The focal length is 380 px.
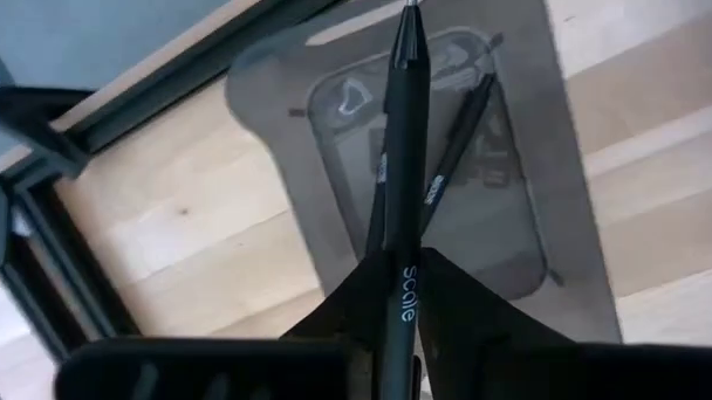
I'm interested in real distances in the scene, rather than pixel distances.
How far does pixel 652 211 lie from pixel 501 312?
0.716ft

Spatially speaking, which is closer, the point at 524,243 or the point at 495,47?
the point at 495,47

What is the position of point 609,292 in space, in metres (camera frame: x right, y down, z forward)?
(0.162, 0.060, 0.236)

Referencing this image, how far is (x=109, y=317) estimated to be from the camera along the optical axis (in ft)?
1.001

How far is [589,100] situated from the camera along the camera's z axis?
21.6cm

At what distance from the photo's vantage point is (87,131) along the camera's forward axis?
272 millimetres

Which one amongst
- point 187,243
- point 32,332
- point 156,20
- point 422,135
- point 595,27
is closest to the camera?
point 422,135

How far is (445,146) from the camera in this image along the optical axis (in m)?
0.236

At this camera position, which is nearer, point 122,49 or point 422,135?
point 422,135

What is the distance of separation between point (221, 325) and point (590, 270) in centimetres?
27.1

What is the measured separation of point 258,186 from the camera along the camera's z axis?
0.271 meters

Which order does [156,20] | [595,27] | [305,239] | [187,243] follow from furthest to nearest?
[156,20] → [187,243] → [305,239] → [595,27]

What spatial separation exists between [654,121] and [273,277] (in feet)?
0.870

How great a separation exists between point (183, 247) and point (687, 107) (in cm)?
34.4

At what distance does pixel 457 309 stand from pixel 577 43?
21.0 cm

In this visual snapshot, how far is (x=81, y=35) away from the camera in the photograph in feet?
3.976

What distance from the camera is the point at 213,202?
0.922 ft

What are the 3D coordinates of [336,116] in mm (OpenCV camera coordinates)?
(-12, -54, 247)

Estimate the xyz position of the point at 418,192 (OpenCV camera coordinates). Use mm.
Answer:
(16, -2, 94)

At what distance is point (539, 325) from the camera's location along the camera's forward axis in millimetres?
62

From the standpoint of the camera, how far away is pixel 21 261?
1.026 ft

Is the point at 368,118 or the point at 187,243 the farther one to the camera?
the point at 187,243

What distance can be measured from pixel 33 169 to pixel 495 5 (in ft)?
1.120
